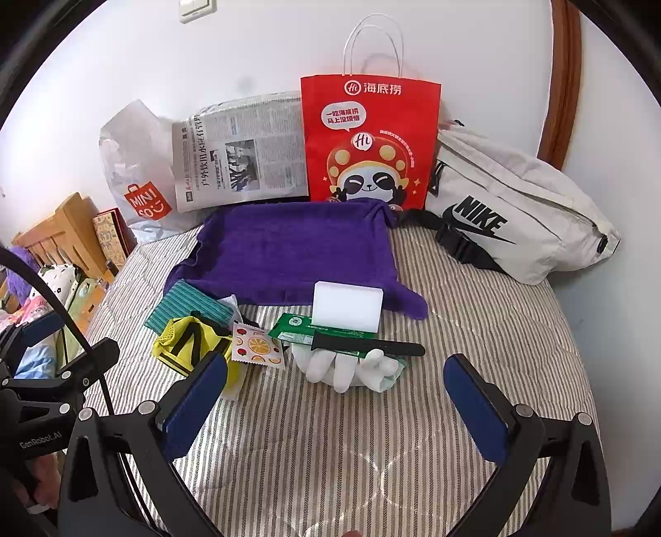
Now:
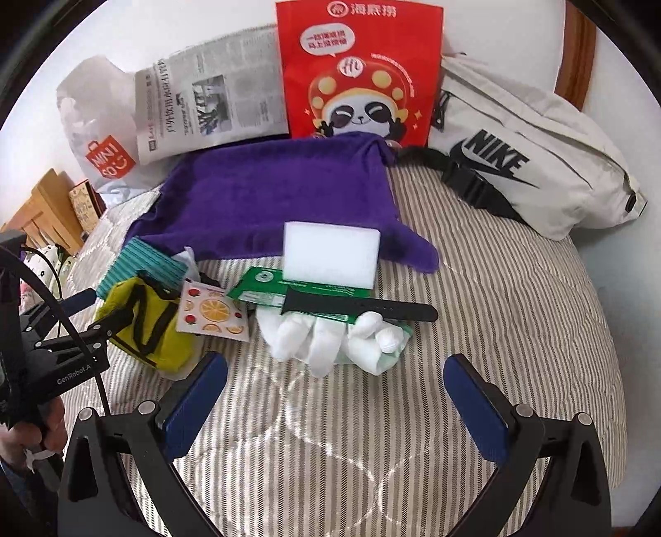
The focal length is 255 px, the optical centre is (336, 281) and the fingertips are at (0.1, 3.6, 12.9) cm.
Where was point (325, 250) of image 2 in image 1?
[343, 304]
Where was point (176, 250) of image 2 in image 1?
[219, 295]
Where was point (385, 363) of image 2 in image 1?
[386, 384]
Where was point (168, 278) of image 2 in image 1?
[218, 318]
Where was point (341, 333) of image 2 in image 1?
[354, 364]
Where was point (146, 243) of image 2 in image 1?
[194, 287]
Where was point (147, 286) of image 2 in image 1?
[202, 323]
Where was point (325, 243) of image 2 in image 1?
[343, 300]
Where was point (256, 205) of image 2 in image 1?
[282, 259]
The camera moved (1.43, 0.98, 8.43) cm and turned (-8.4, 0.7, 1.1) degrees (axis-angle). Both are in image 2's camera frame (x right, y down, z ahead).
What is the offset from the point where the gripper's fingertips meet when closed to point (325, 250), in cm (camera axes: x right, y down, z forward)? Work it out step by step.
In image 1: (343, 304)
Lens distortion: too large to triangulate
Depth by eye ≈ 21.4 cm
Right of the camera = (x − centre x) × depth / focal length = (325 − 336) × 21.4 / 255 = -0.9 cm
Down from the camera = (y − centre y) × depth / focal length = (250 − 281) × 21.4 / 255 = -2.6 cm
From the fingertips = (right, down, depth) − fingertips = (-0.9, -2.6, 21.4) − (0.1, 3.6, 12.9) = (-1.0, -6.2, 8.5) cm
If I closed now, would that point be between the fingertips? no
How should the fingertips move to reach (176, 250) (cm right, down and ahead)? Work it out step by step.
In image 1: (219, 295)
Lens distortion: too large to triangulate
Depth by eye ≈ 25.6 cm
Right of the camera ≈ -18.8 cm
Down from the camera ≈ -3.6 cm
From the fingertips = (right, down, depth) − fingertips = (-18.8, -3.6, 25.6) − (0.1, 3.6, 12.9) = (-18.9, -7.2, 12.7) cm
If I closed now, would that point be between the fingertips? no
